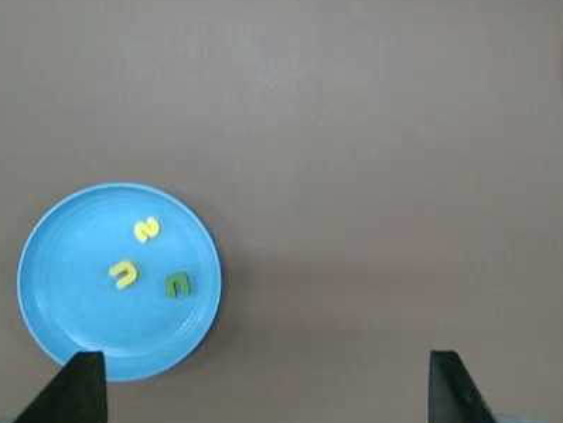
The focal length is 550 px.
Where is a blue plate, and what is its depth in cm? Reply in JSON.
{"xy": [150, 321], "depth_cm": 56.6}
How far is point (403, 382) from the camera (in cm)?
59.7
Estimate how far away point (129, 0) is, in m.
0.561
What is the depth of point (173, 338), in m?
0.564
